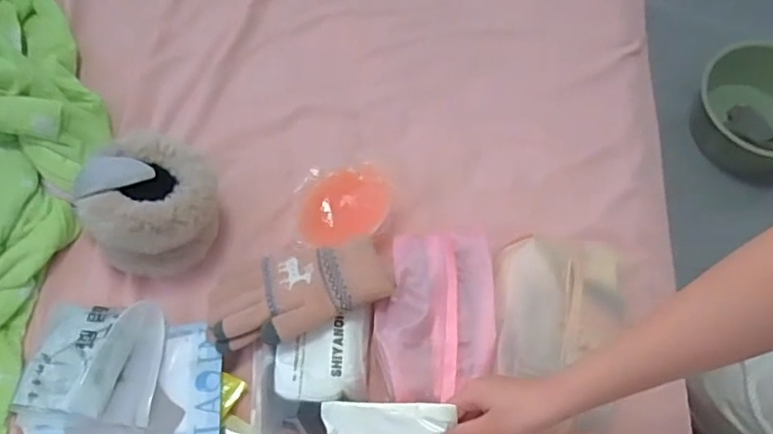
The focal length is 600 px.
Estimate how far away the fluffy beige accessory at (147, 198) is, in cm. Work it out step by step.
Endpoints: (74, 207), (222, 207)
Physical size ~ 16.3 cm
Size in the image = 222 - 74 = 148 px
Distance from the camera = focal length * physical size / size in the image = 600 * 16.3 / 148 = 66.1 cm
